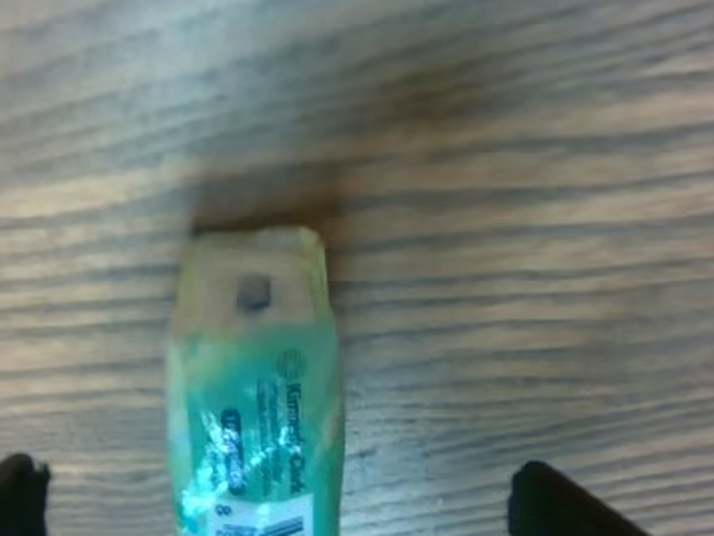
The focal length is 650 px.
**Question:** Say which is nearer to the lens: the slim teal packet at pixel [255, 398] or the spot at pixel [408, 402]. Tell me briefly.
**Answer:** The slim teal packet at pixel [255, 398] sits closer.

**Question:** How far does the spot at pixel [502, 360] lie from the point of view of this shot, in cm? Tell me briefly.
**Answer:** Roughly 15 centimetres from the viewpoint.

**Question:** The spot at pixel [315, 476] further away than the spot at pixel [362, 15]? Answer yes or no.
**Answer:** No

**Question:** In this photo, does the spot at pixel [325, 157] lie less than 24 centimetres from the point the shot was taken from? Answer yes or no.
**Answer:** Yes

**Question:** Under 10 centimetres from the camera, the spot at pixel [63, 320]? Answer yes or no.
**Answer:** No

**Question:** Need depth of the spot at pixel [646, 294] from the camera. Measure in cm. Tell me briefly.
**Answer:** The depth is 14 centimetres.

